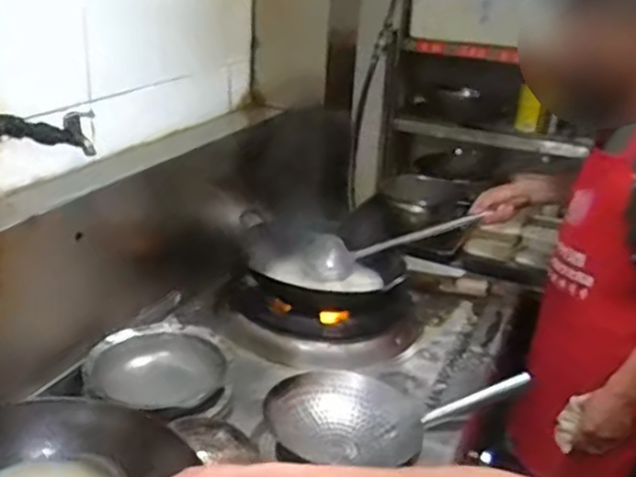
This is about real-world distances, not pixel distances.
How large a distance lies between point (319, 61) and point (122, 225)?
0.909 metres

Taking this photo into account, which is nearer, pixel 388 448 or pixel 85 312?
pixel 388 448

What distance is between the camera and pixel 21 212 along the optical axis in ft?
4.199

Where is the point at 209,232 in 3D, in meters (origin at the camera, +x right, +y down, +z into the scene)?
(-0.283, -0.014, 1.783)

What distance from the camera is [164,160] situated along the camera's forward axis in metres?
1.691

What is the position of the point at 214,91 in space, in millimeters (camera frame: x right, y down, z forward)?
(-303, -429, 2013)

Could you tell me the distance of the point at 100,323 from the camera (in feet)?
5.181

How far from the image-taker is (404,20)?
2625 millimetres

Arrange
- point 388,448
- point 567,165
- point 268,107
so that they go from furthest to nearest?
point 567,165, point 268,107, point 388,448

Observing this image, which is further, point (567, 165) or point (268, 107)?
point (567, 165)

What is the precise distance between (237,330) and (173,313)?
0.604 feet

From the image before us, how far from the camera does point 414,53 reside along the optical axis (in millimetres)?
2792

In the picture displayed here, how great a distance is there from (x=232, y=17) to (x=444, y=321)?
1.068m

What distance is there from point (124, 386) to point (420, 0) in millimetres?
1995

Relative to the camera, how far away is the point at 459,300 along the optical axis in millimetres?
2078

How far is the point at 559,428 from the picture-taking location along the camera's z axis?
1517 millimetres

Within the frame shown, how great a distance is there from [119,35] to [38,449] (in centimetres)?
92.3

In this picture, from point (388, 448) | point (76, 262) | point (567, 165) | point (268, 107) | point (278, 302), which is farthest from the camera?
point (567, 165)

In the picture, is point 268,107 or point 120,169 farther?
point 268,107

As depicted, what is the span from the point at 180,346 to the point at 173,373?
66 millimetres

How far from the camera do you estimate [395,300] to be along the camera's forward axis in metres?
1.880

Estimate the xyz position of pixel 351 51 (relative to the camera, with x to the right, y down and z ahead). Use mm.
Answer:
(108, -609, 2279)

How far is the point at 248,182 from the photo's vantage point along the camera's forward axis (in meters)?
1.800
